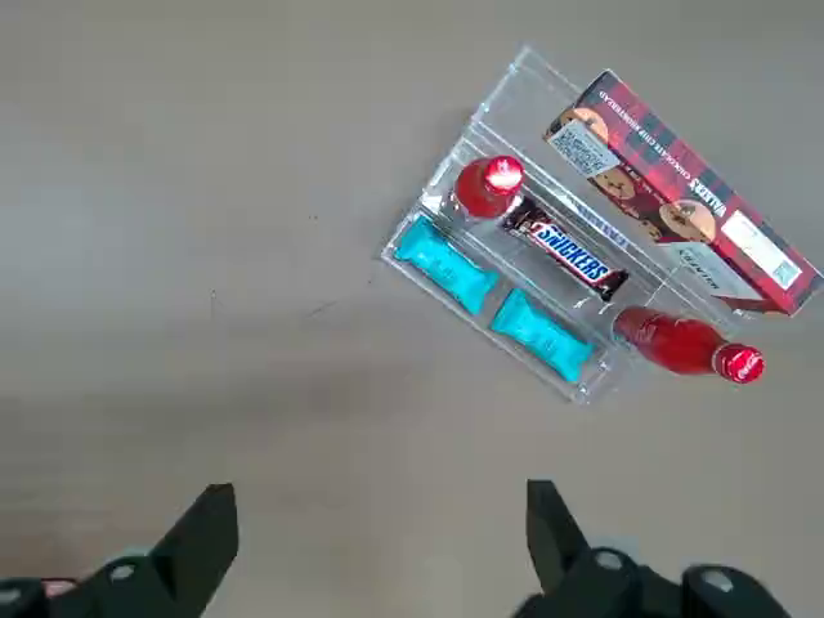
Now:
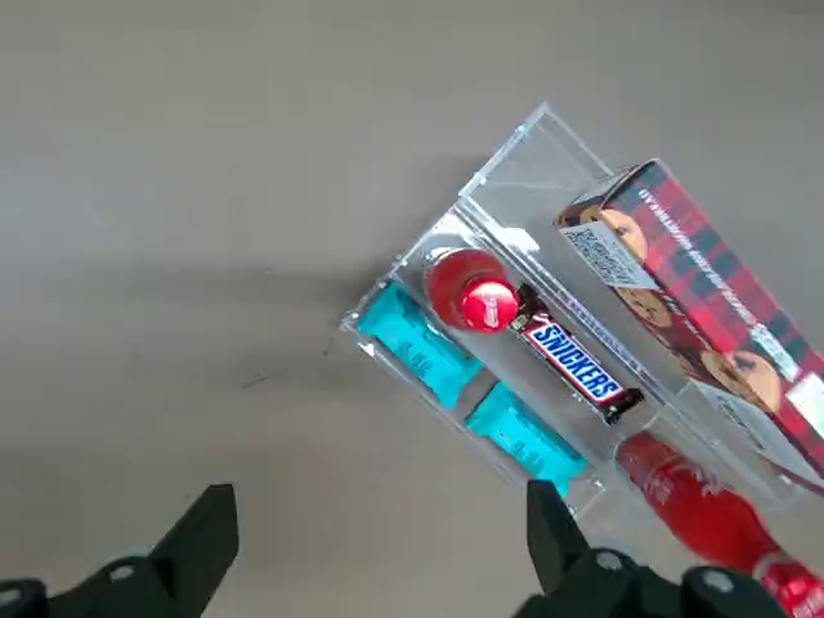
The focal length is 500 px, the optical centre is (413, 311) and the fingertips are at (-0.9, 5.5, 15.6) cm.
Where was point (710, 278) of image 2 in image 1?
[655, 149]
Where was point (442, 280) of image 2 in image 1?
[464, 188]
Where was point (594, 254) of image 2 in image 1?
[574, 151]
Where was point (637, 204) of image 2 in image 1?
[599, 102]
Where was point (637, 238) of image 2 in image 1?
[601, 126]
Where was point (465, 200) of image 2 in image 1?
[477, 123]
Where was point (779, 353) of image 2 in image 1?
[711, 198]
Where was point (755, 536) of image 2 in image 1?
[713, 341]
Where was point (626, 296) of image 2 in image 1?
[602, 182]
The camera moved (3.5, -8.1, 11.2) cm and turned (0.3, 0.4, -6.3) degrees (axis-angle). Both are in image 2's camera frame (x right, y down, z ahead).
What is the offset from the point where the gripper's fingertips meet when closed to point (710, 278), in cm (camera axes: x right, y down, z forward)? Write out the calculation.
Match in image 1: (655, 149)
Lens distortion: small
Without the rotation = (655, 149) rotated by (-0.3, -0.4, 6.3) degrees = (666, 180)
Disparity in y = 180 - 278 = -98 px
Pixels from centre = 180 - 311 = -131 px
Depth = (focal length × move down - pixels from centre × move ahead) / disparity = (500 × (-8.1) - (-131) × 11.2) / (-98) = (-4050 - (-1467.2)) / (-98) = -2582.8 / (-98) = 26.4 cm
Right of the camera = (x - centre x) × depth / focal length = (710 - 413) × 26.4 / 500 = 15.7 cm
Down from the camera = (y - centre y) × depth / focal length = (278 - 311) × 26.4 / 500 = -1.7 cm
From the fingertips = (right, down, depth) - fingertips = (15.7, -1.7, 26.4) - (-0.9, 5.5, 15.6) = (16.6, -7.2, 10.8) cm
If I closed now, would that point be between the fingertips? no
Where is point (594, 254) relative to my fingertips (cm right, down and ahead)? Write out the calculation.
Match in image 1: (574, 151)
Lens distortion: small
Without the rotation = (574, 151) rotated by (-0.3, -0.4, 6.3) degrees = (586, 173)
Disparity in y = 173 - 254 = -81 px
Pixels from centre = 173 - 311 = -138 px
Depth = (focal length × move down - pixels from centre × move ahead) / disparity = (500 × (-8.1) - (-138) × 11.2) / (-81) = (-4050 - (-1545.6)) / (-81) = -2504.4 / (-81) = 30.9 cm
Right of the camera = (x - centre x) × depth / focal length = (594 - 413) × 30.9 / 500 = 11.2 cm
Down from the camera = (y - centre y) × depth / focal length = (254 - 311) × 30.9 / 500 = -3.5 cm
From the fingertips = (right, down, depth) - fingertips = (11.2, -3.5, 30.9) - (-0.9, 5.5, 15.6) = (12.1, -9.0, 15.3) cm
If I closed now, would that point be between the fingertips? no
